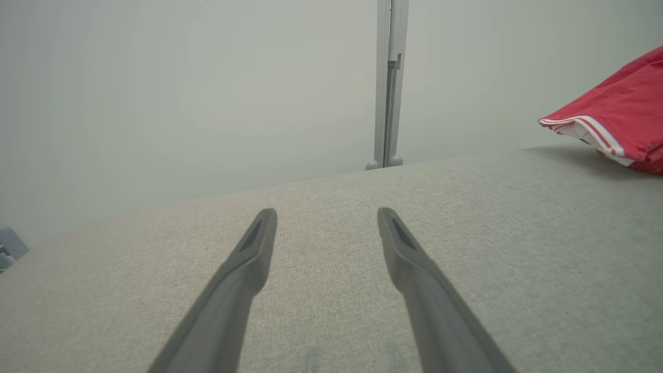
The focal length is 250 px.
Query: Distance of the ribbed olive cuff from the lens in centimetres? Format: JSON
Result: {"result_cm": null}
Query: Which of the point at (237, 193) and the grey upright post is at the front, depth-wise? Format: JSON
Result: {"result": "point at (237, 193)"}
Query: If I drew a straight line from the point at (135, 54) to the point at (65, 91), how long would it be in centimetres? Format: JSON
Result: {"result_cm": 16.1}
